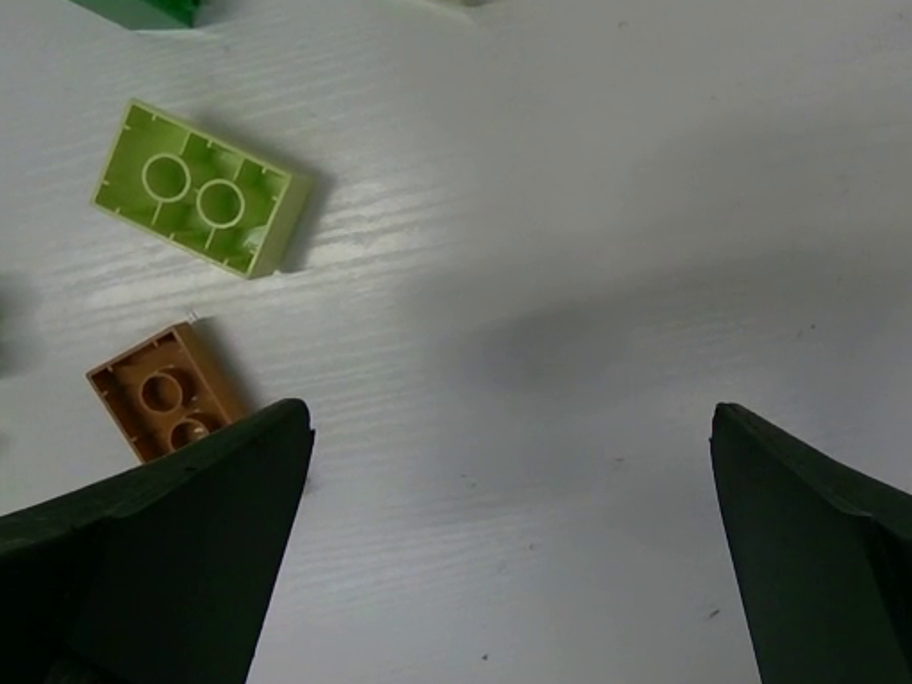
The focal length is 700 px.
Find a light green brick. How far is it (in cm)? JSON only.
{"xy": [181, 183], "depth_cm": 19.7}
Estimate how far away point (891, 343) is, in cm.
21.9
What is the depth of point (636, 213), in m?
0.211
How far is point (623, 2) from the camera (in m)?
0.202
